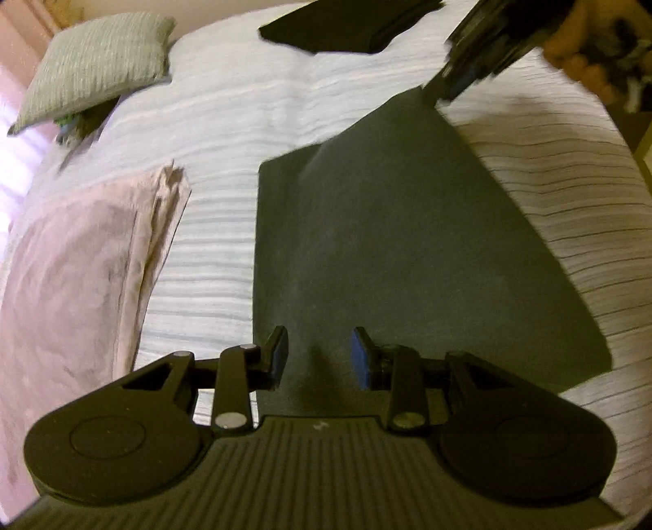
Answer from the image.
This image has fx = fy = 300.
Input: camera to the spot at (101, 223) distance pls
Answer in centimetres. Reply in plain English.
Output: The depth is 26.8 cm.
Input: Distance, the spot at (215, 105) to the spot at (228, 104) (centimetres)? Reply in plain English.
Output: Roughly 2.5 cm.
Input: I'm trying to tell which is farther from the camera, the spot at (538, 404) or the spot at (230, 107). Reply in plain English.
Output: I think the spot at (230, 107).
Input: closest to cam between the spot at (215, 105) and the spot at (132, 488)? Reply in plain English.
Output: Going with the spot at (132, 488).
Input: depth from camera for the spot at (228, 104)
Answer in centimetres. Reply in plain English.
Output: Maybe 39.7 cm.
Input: What depth does the camera see the spot at (137, 115) at (centimetres)? Reply in plain English.
Output: Approximately 43.2 cm.
